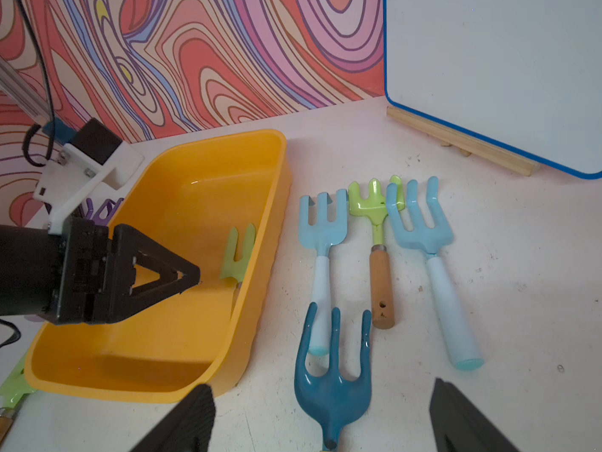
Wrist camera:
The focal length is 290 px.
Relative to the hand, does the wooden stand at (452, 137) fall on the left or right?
Pretty sure it's right.
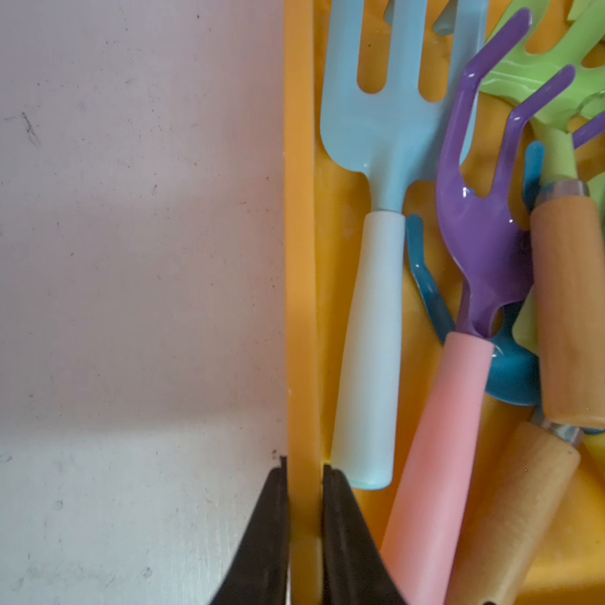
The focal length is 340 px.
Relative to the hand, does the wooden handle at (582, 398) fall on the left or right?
Pretty sure it's right.
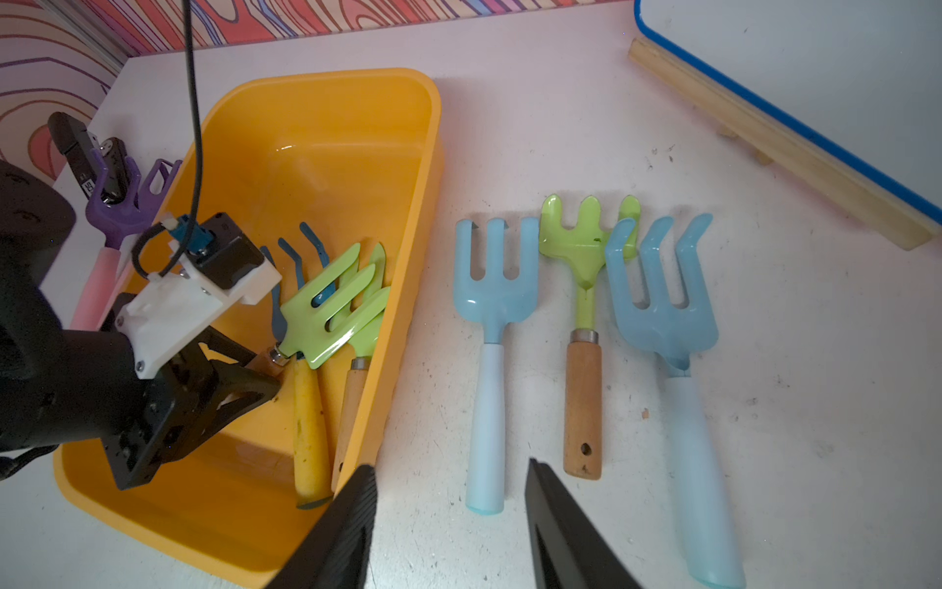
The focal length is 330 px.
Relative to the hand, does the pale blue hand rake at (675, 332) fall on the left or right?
Pretty sure it's right.
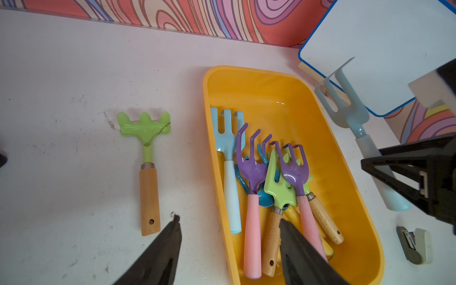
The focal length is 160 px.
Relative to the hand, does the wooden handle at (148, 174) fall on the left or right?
Pretty sure it's left.
